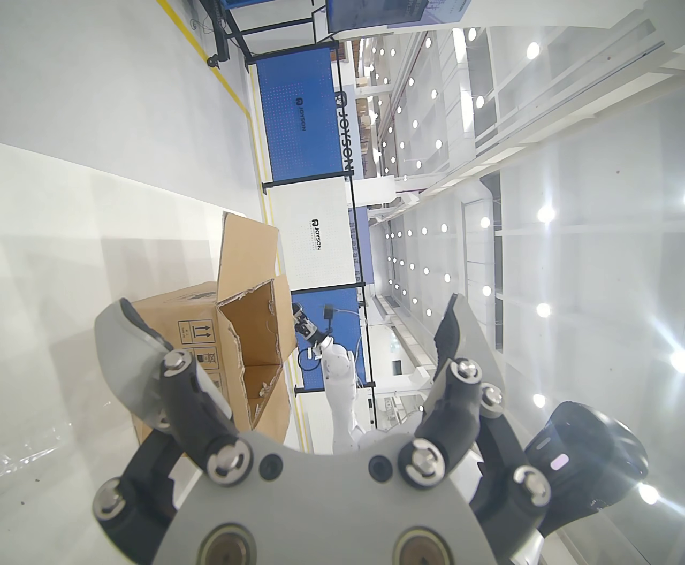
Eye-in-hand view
<question>closer one? pixel column 379, row 360 / pixel column 568, row 29</question>
<answer>pixel column 568, row 29</answer>
<question>Say the depth of pixel column 371, row 6. Give it in m. Roughly is fine.</question>
<answer>1.9</answer>
<question>Measure how far pixel column 404, row 265 and pixel column 112, row 162 are from each other. Give it in m. Roughly is fine.</question>
<answer>6.9</answer>
